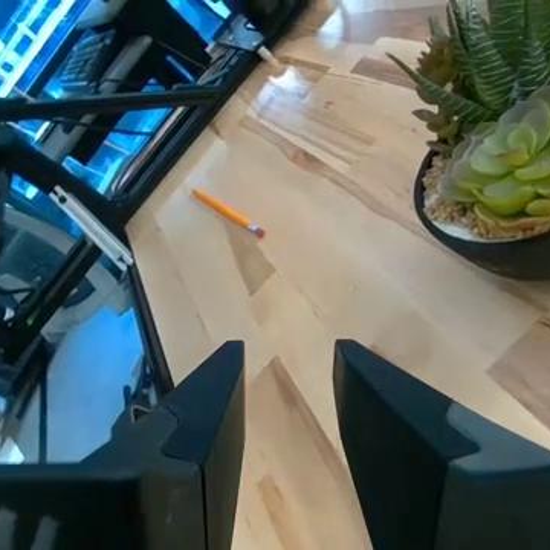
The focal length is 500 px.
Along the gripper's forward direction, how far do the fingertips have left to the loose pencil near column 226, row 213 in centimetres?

40.6 cm

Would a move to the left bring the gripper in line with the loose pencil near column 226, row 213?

yes

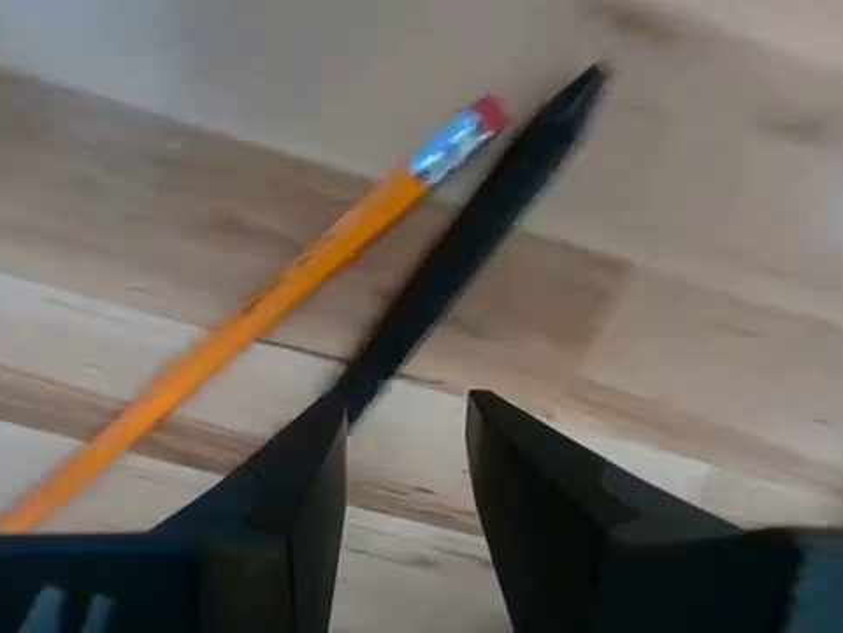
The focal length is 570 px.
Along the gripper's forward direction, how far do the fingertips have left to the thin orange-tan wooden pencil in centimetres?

2.3 cm

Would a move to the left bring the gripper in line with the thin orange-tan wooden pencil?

yes

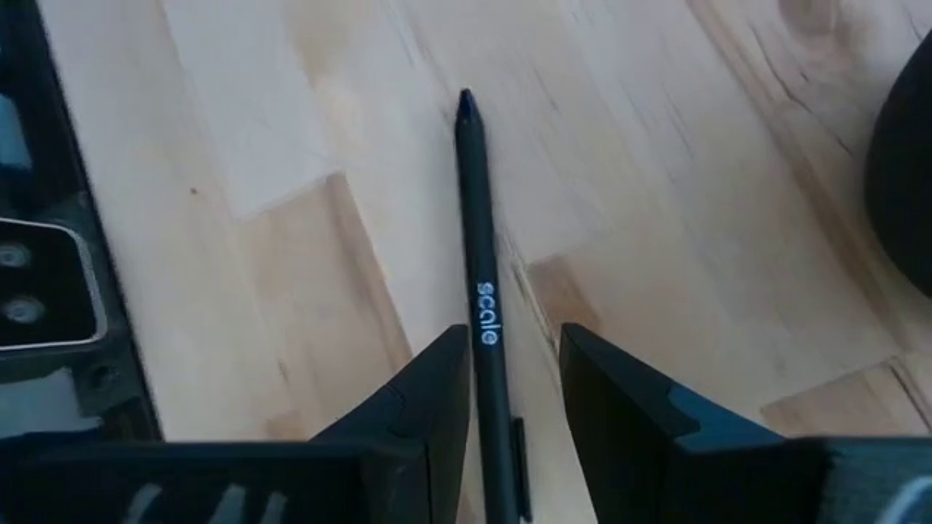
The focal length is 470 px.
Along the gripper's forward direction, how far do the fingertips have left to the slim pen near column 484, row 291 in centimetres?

3.3 cm

